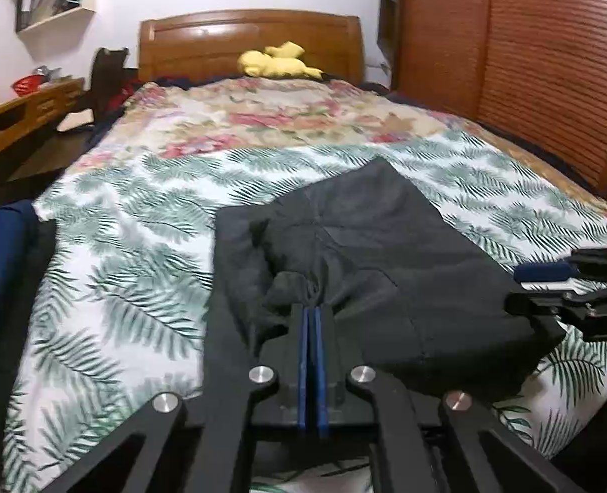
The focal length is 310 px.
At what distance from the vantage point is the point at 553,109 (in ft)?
2.414

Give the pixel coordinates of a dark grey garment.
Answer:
[393, 252]

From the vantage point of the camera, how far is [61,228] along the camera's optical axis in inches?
16.73

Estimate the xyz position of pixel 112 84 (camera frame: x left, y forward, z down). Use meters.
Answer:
(0.924, 1.125, -0.764)

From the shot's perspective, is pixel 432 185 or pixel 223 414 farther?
pixel 432 185

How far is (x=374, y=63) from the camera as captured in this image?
1.975 meters

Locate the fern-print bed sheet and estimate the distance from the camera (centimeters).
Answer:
[123,252], 36.0 centimeters

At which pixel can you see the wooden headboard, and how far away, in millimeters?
(248, 41), 1593 millimeters

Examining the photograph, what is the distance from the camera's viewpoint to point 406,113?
1.013m

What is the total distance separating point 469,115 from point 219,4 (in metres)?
1.655

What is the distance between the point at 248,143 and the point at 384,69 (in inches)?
70.47

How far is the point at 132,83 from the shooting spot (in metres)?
1.335

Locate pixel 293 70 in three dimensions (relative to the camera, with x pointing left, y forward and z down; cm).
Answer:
(6.2, 159.2, -102.5)

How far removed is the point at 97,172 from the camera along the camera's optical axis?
2.016 feet

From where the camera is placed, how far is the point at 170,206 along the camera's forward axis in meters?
0.480

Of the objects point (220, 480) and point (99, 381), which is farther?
point (99, 381)

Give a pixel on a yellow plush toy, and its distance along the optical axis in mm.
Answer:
[281,61], 1582 mm

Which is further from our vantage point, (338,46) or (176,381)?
(338,46)

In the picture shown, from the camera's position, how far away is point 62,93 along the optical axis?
4.005 ft

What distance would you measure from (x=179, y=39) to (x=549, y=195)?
6.607 feet
